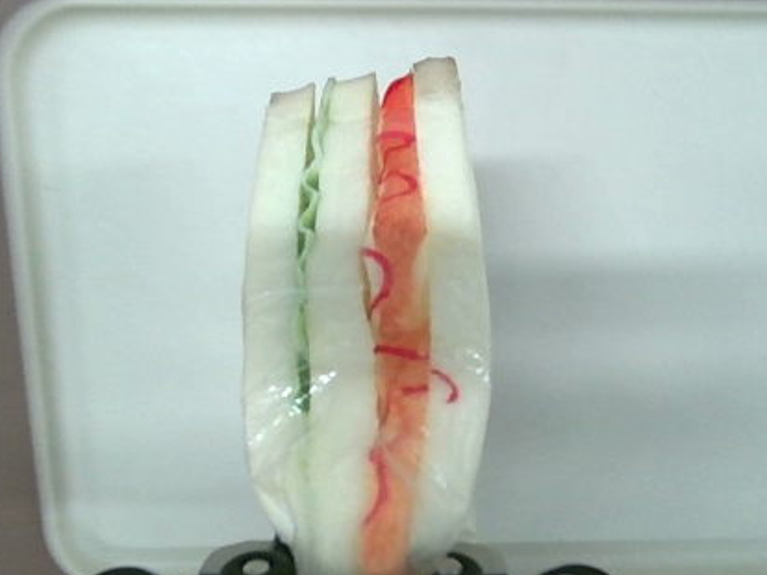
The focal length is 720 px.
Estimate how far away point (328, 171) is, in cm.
14.6
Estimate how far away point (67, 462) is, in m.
0.331
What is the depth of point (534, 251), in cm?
31.8
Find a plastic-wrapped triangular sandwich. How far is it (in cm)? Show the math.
Location: (365, 279)
Edge pixels: (243, 387), (488, 387)
Span in pixels = 488 - 243 = 245 px
Real span ≈ 4.4 cm
Depth = focal length · real span / span in pixels = 720 · 4.4 / 245 = 12.9 cm
